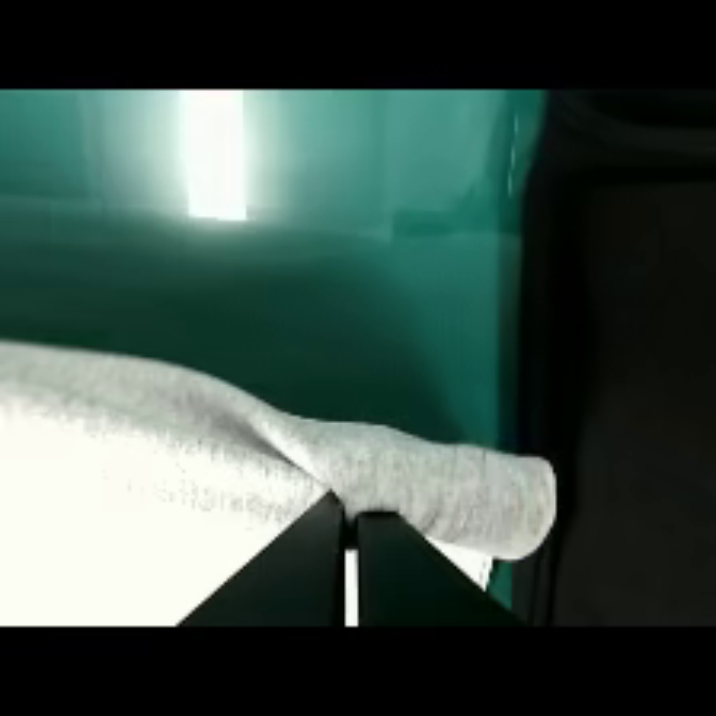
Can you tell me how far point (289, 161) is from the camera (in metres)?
0.25

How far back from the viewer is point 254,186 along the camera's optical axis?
9.97 inches

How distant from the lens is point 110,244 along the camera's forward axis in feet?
0.89

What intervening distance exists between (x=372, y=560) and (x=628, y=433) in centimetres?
16.7

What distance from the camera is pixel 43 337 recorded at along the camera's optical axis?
11.35 inches

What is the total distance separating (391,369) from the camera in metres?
0.27

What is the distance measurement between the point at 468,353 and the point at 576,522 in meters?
0.08

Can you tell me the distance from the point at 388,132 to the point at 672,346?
0.12 m

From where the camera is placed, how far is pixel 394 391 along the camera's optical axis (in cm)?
27.1

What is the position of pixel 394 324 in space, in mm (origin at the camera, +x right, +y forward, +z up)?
(30, 262, 26)

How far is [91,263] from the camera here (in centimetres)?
27.4

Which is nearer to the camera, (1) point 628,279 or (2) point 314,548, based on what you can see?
(2) point 314,548

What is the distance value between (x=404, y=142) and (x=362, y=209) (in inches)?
0.99

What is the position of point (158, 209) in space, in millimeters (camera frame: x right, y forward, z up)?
(-55, 263, 68)

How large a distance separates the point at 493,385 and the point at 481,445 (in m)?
0.02

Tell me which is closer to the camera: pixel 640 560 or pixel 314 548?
pixel 314 548

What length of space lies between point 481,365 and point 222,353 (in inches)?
3.77

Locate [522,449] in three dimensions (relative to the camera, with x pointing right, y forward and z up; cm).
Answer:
(7.8, 26.9, -1.9)

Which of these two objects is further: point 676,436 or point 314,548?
point 676,436

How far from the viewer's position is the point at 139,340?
28.2 centimetres

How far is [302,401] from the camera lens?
0.28 meters
